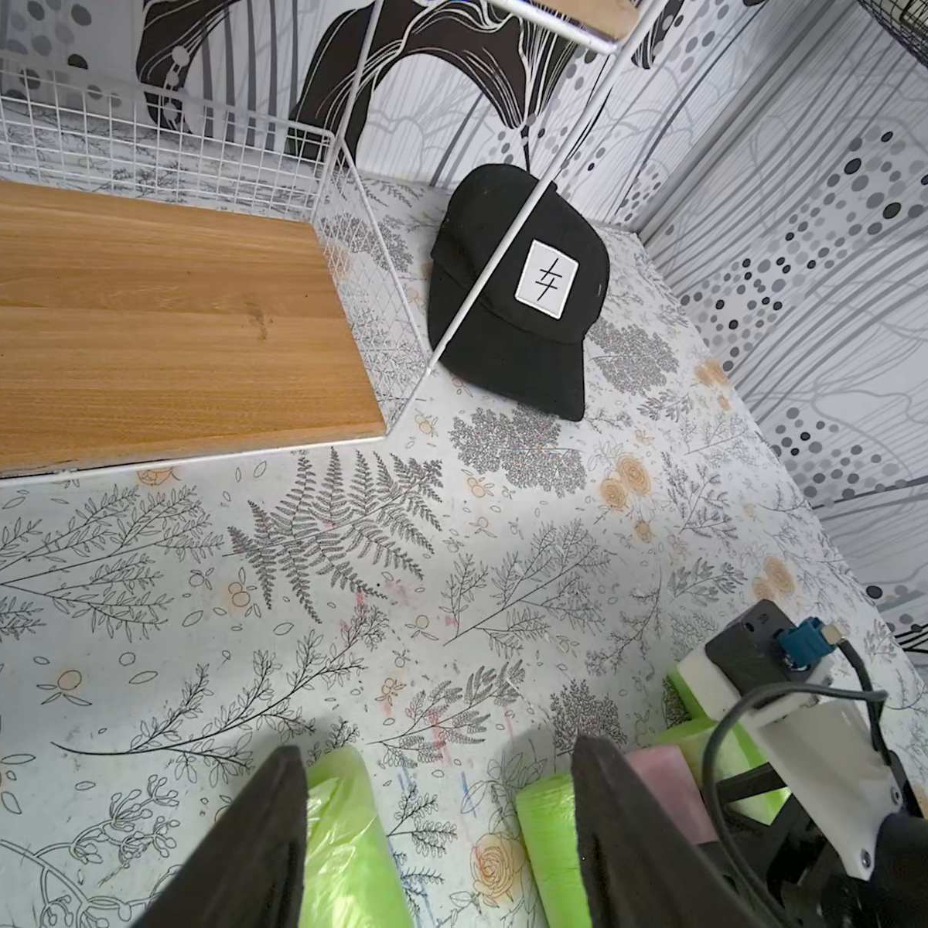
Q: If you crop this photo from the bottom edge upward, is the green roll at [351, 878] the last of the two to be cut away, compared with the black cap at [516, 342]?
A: no
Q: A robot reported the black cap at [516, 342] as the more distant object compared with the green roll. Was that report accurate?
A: yes
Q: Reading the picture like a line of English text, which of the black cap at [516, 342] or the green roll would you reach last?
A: the black cap
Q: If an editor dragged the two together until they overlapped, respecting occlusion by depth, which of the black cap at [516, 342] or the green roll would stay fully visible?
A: the green roll
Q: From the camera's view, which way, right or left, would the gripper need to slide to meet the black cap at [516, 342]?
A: right
